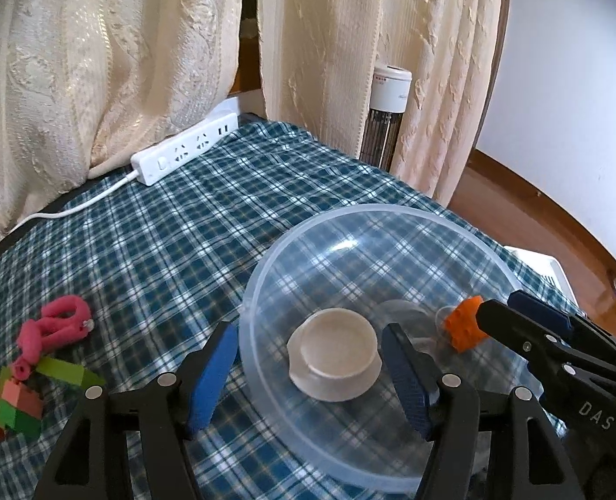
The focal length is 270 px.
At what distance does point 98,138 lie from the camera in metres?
0.29

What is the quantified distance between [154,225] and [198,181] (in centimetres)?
9.1

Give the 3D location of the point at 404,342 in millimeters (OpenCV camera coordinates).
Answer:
(39, 37, 98)

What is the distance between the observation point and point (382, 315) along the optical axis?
0.20m

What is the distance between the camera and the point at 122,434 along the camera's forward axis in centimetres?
5.5

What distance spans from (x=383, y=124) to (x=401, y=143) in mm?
271

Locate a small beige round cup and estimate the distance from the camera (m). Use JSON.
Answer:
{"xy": [334, 359], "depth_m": 0.150}

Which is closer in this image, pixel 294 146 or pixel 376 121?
pixel 294 146

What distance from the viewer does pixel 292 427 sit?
113 mm

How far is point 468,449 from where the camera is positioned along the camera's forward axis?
1.70 inches

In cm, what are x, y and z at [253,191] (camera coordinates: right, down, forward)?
(-6.3, -6.8, 30.3)

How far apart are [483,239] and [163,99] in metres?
0.43

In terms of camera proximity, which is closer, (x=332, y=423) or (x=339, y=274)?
(x=332, y=423)

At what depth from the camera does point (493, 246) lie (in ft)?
0.83

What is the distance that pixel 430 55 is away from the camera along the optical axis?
1.807 feet

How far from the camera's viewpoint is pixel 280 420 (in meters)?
0.12

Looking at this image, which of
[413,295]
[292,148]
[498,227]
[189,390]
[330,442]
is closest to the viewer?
[189,390]

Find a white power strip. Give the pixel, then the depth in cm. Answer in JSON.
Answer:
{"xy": [185, 147], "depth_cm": 33.7}

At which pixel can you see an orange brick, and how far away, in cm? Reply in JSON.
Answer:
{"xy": [463, 324], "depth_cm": 16.4}

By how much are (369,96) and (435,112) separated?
2.035 ft

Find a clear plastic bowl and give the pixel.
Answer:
(393, 221)
